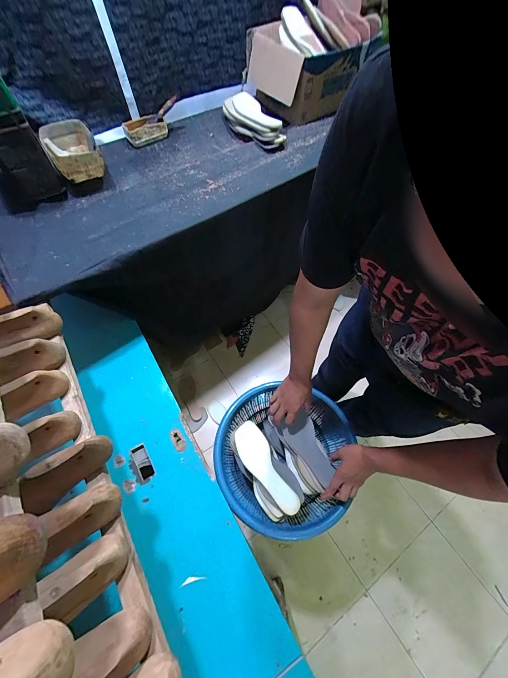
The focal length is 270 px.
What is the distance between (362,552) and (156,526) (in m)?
0.914

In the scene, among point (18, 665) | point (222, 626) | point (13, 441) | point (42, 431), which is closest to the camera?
point (18, 665)

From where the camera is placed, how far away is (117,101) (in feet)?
3.023

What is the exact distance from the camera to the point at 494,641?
946mm

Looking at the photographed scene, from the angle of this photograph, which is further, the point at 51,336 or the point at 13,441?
the point at 51,336

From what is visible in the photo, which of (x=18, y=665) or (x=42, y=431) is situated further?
(x=42, y=431)

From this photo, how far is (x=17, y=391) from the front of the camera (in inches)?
17.53

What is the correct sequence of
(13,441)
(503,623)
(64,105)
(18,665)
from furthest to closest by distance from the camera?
(503,623), (64,105), (13,441), (18,665)

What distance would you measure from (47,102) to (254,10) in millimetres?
731

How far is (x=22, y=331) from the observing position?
0.525 meters

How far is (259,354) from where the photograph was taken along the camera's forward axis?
1460 mm

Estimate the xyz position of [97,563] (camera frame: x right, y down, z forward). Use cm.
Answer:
(-20.2, 29.0, 33.9)

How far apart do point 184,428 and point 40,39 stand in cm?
107.8

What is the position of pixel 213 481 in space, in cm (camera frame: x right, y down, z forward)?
(-10.4, 36.5, 67.1)

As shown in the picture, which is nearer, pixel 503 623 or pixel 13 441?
pixel 13 441

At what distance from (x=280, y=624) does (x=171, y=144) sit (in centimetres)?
128.0

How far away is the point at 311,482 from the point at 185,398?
798 mm

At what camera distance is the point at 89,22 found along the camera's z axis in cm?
74.1

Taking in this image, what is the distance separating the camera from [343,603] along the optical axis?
0.984m

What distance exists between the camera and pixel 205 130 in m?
0.874

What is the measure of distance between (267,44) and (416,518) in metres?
1.832

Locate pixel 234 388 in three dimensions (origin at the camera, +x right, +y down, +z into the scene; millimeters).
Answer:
(-100, 259, 1375)

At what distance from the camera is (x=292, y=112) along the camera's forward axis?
0.840 m
